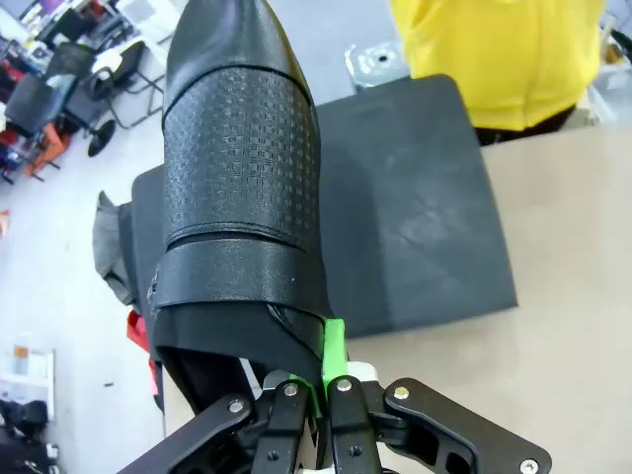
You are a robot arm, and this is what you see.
Is there a black dress shoe in this image? Answer yes or no.
yes
